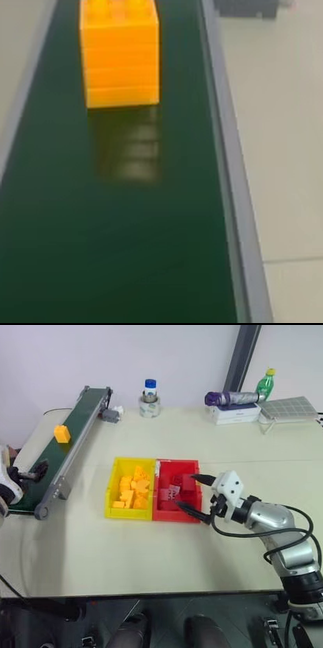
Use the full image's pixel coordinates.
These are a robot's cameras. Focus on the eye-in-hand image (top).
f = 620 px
range pixel column 178, row 159 to the block @ column 119, row 47: 4.8 centimetres.
measured distance pixel column 44, row 45 to pixel column 209, row 305: 17.5 centimetres.
closer: pixel column 178, row 159 or pixel column 10, row 286: Pixel column 10, row 286.
viewer distance to the block @ column 119, row 47: 22.9 centimetres.
